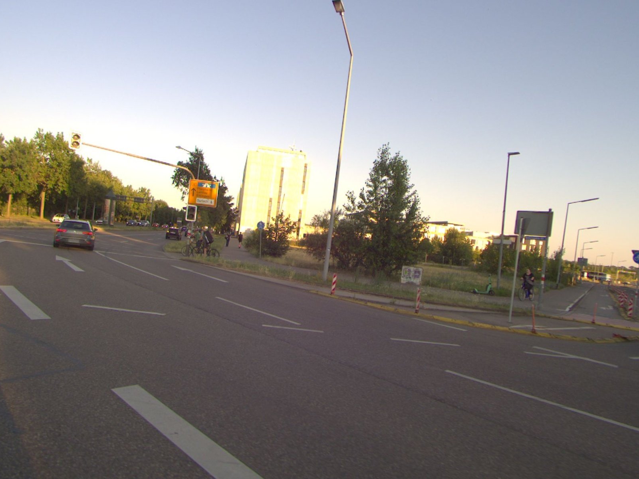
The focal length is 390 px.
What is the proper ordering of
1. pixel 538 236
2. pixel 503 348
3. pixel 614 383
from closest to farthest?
pixel 614 383 < pixel 503 348 < pixel 538 236

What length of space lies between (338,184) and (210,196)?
10.5 meters

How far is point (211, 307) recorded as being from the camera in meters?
8.29

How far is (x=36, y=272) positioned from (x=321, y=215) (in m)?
18.1

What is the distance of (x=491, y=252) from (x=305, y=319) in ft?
162

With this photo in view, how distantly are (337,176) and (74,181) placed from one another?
5996cm

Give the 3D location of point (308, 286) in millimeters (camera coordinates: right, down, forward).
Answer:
(-456, 1768, 15491)

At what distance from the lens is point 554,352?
8662 millimetres

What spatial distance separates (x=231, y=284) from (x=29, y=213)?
79.1 m

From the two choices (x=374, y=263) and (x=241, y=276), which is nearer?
(x=241, y=276)

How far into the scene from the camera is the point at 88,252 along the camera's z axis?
18.2 m

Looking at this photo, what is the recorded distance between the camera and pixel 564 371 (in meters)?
6.97

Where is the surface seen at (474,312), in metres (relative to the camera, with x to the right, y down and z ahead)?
(5.44, 2.48, 14.12)

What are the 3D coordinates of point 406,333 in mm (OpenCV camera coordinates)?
(1868, 1938, 8537)

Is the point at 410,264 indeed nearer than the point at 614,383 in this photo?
No

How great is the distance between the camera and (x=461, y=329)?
1013 cm

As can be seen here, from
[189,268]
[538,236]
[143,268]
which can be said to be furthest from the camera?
[538,236]

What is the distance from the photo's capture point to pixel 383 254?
23.9 metres

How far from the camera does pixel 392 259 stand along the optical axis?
24.2 meters

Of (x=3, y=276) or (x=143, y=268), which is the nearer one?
(x=3, y=276)

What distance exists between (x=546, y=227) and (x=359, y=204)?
986 cm

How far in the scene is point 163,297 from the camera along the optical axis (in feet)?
28.6

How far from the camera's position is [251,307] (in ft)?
29.3
